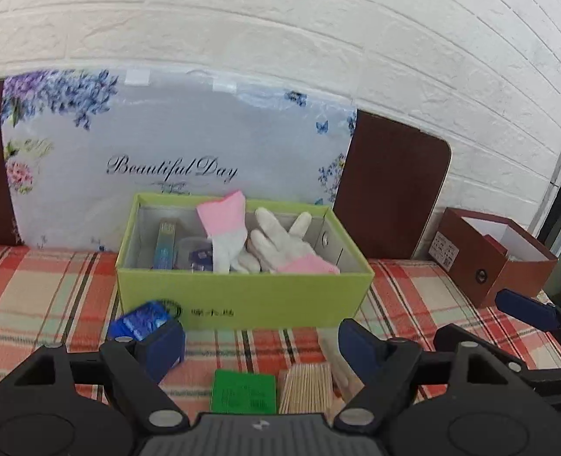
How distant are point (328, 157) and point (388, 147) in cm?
10.3

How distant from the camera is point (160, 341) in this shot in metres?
0.110

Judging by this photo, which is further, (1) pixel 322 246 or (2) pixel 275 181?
(1) pixel 322 246

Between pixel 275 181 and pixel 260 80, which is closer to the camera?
pixel 260 80

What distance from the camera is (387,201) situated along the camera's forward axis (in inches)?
20.56

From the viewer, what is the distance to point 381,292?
48.1 centimetres

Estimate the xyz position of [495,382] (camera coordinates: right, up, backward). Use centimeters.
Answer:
(6.2, -4.2, -6.9)

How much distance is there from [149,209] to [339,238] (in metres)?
0.264

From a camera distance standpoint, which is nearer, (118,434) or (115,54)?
(118,434)

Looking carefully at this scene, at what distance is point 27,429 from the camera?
0.132 ft

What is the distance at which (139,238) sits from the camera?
0.410 m

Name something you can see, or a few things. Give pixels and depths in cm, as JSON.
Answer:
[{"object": "green pack", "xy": [244, 393], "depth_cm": 27.1}, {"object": "blue packet", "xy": [141, 321], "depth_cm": 27.2}, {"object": "lime-green box", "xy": [243, 295], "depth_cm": 32.7}, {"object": "brown open box", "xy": [491, 251], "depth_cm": 47.2}]

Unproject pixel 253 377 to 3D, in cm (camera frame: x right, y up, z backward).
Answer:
(-2.5, -14.4, -28.9)

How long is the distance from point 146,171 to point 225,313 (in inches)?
8.22

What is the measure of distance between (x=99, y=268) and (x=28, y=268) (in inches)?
4.33

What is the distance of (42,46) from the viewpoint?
0.281m

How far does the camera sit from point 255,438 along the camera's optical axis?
5.2 centimetres

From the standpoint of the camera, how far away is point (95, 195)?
1.263 ft
